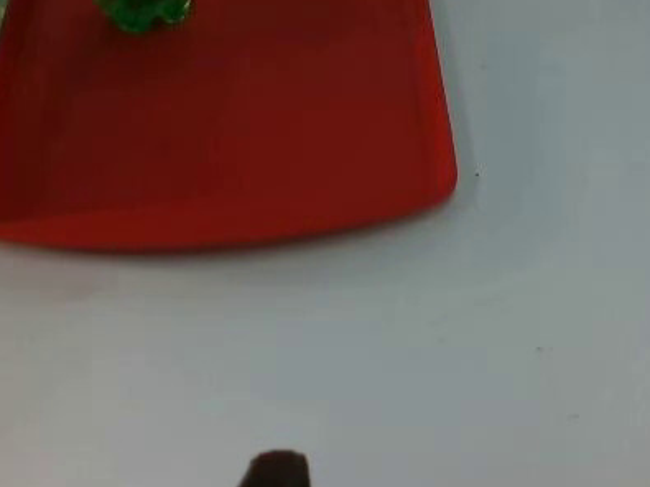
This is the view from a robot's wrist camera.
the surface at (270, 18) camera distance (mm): 617
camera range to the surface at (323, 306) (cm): 48
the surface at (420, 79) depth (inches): 22
